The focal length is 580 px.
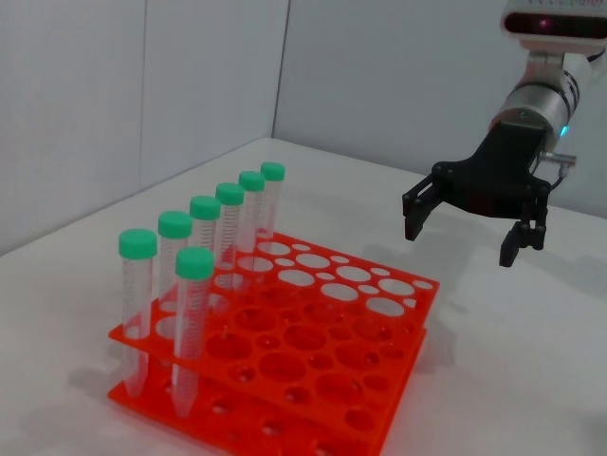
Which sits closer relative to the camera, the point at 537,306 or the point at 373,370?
the point at 373,370

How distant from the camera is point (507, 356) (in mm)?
496

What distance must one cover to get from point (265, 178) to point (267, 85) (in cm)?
49.9

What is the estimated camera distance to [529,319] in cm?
56.2

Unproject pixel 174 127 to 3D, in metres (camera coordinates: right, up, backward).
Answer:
(-0.153, 0.128, -0.721)

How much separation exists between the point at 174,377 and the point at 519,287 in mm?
417

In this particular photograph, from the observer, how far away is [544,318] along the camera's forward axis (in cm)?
56.7

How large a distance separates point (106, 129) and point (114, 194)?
0.078 metres

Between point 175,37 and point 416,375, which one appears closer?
point 416,375

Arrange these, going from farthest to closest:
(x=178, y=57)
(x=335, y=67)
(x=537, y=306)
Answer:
(x=335, y=67) > (x=178, y=57) > (x=537, y=306)

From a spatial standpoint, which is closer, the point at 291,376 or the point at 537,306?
the point at 291,376

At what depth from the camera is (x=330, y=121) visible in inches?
38.27

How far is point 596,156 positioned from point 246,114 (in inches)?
20.94

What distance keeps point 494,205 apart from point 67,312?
0.340 meters

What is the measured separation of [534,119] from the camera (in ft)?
1.617

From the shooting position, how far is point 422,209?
455 mm

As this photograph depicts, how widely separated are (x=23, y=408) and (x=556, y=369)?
408 millimetres

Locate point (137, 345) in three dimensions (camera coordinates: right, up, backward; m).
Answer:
(-0.096, -0.069, -0.348)

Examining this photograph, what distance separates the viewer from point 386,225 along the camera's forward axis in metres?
0.721

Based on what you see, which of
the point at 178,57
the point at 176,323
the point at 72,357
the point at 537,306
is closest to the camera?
the point at 176,323

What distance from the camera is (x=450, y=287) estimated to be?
1.958ft

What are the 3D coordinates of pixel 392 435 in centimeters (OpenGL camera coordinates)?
(6.3, -13.6, -38.6)

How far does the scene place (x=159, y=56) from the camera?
0.652 metres
